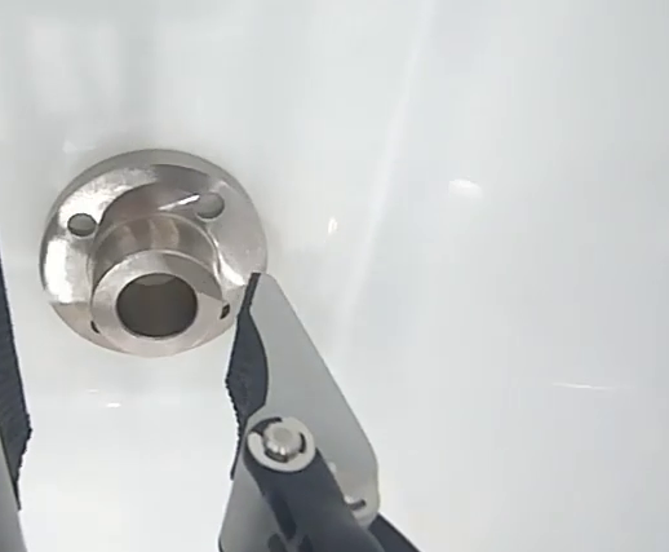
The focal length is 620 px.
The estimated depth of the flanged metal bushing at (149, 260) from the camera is 5 in.
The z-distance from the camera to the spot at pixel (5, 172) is 5 in.
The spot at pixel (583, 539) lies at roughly 13 in from the camera.
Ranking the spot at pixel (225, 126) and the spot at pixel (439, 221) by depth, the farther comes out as the spot at pixel (439, 221).
